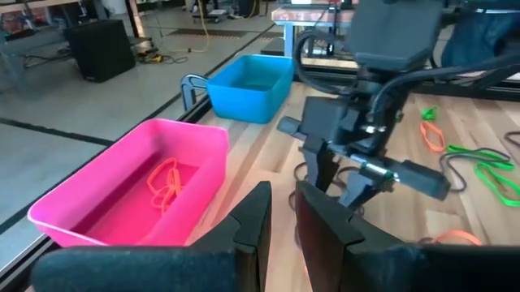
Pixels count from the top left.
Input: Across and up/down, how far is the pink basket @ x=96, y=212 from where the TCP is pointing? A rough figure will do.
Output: 201 mm left and 116 mm down should do it.
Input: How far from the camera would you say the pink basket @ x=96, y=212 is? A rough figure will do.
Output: 300 mm.
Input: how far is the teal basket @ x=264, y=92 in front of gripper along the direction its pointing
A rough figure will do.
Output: 337 mm from the fingertips.
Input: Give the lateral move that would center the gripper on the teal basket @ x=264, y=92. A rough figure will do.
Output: 7 mm left, more or less.
